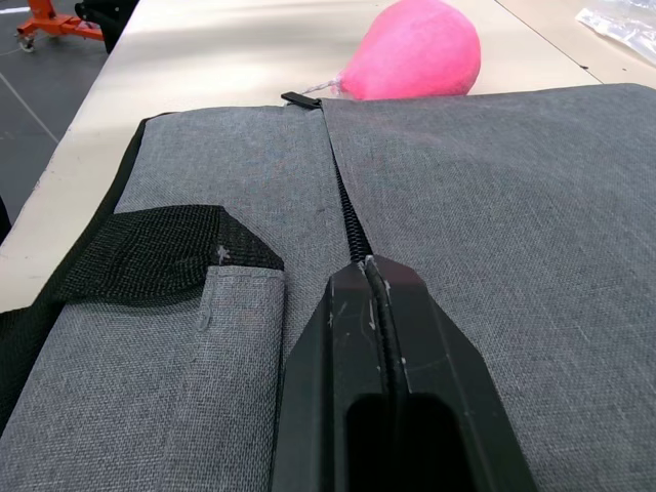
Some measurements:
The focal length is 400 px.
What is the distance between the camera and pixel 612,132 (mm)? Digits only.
172

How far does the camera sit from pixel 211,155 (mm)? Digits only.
160

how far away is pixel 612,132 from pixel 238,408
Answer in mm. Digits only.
187

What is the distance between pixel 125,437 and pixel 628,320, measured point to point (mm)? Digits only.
118

